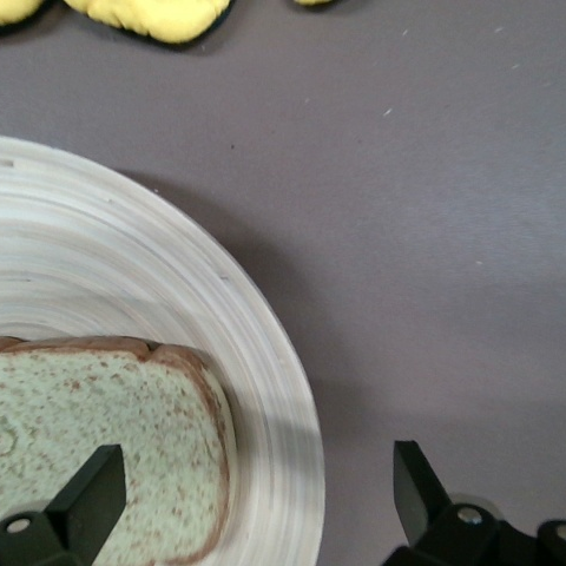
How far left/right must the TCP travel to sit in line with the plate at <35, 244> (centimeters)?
My estimate is 9.9 centimeters left.
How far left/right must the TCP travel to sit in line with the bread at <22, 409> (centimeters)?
My estimate is 10.6 centimeters left.
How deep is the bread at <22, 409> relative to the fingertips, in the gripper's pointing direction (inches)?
I'd say 1.5 inches.
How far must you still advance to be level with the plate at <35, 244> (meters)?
Close to 0.044 meters.
